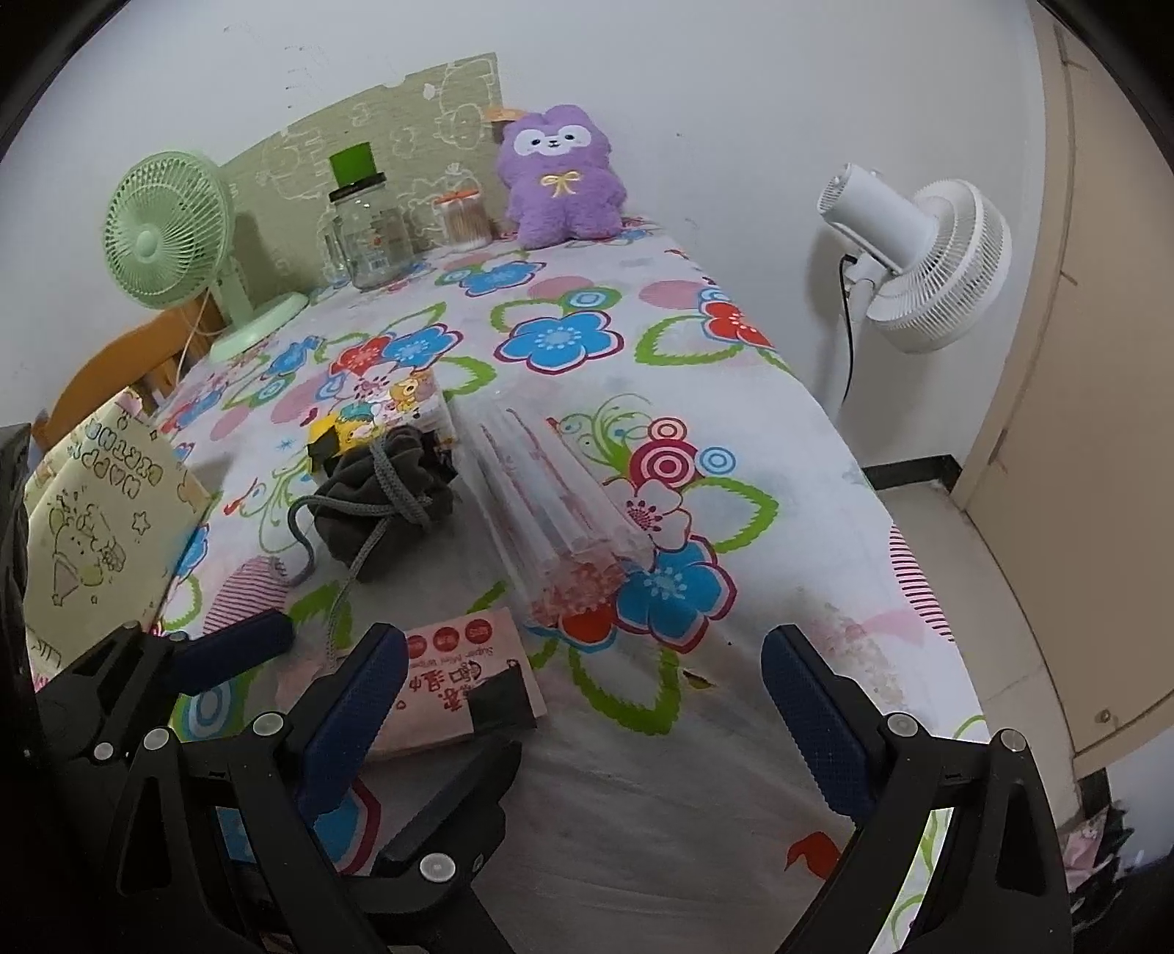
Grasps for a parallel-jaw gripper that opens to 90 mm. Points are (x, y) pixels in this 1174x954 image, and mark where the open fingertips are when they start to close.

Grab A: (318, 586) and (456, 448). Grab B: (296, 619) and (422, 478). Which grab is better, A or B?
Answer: A

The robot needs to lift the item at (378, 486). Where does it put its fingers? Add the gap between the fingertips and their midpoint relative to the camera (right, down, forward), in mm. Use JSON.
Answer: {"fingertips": [[311, 534], [485, 494]], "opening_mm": 82, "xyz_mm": [-78, 5, 172]}

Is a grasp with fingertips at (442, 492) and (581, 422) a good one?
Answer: No

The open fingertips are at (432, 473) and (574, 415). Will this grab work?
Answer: No

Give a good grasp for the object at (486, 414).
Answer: [[478, 532], [599, 472]]

